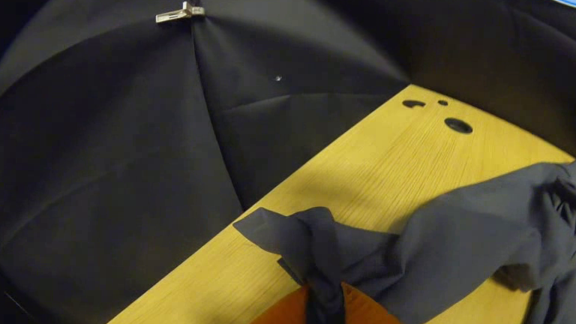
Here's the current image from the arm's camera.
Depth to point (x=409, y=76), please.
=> 45.7 centimeters
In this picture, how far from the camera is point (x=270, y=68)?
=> 48.6 centimeters
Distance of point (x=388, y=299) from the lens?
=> 13.8 centimeters
